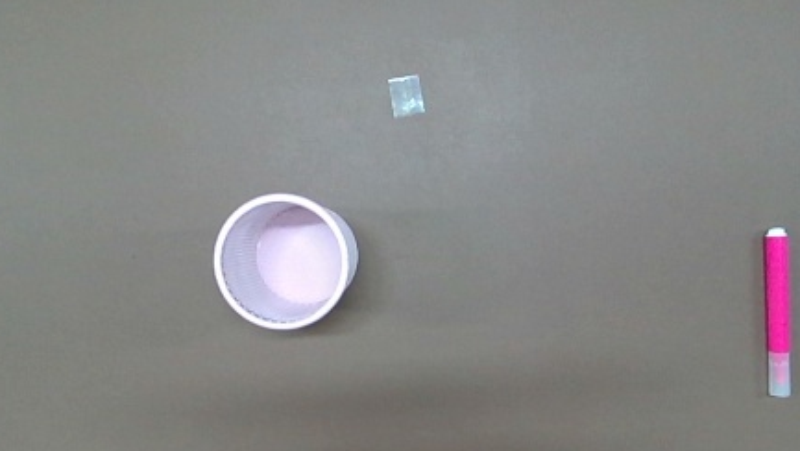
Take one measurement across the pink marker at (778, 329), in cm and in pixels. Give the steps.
True span ≈ 13.2 cm
Opposite edges: (775, 228), (780, 396)
Apparent span = √((780 - 775)² + (396 - 228)²) = 168 px
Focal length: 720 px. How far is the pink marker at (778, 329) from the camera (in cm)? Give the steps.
Distance = focal length × true span / apparent span = 720 × 13.2 / 168 = 56.6 cm
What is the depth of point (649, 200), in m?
0.547
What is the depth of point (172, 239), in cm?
56.4
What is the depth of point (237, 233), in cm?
48.7
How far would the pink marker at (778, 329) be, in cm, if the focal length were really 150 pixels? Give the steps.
Distance = focal length × true span / apparent span = 150 × 13.2 / 168 = 11.8 cm
